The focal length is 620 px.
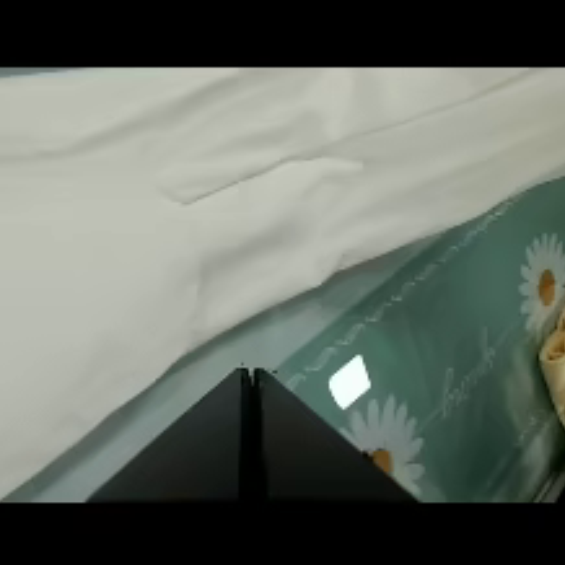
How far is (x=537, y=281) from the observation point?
645 mm

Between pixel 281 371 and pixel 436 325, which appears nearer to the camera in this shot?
pixel 281 371

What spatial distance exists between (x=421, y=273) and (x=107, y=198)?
0.922ft

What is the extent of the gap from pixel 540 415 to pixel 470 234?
8.82 inches

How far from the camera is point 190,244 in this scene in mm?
345

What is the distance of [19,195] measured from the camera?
0.950 ft

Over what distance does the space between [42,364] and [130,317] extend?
0.051 meters

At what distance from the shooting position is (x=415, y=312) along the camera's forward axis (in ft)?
1.657

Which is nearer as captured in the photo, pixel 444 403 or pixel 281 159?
pixel 281 159

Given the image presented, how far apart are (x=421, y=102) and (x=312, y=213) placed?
15.3 centimetres

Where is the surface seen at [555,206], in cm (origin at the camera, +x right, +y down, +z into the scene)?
(28.9, -8.1, 67.2)

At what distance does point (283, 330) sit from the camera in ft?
1.333

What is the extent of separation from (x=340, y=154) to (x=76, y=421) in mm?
240

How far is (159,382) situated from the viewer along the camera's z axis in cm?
34.0

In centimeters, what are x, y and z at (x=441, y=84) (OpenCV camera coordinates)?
(12.5, -15.6, 49.7)

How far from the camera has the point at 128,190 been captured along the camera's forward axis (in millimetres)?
326

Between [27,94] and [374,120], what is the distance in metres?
0.241

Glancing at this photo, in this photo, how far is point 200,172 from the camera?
35.4 centimetres

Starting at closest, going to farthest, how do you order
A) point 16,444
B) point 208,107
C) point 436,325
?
1. point 16,444
2. point 208,107
3. point 436,325

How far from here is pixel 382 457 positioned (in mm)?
473

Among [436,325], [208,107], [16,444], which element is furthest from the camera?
[436,325]

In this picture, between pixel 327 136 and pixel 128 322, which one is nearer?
pixel 128 322

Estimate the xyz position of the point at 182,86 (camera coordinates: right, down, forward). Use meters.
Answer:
(-0.056, -0.110, 0.350)
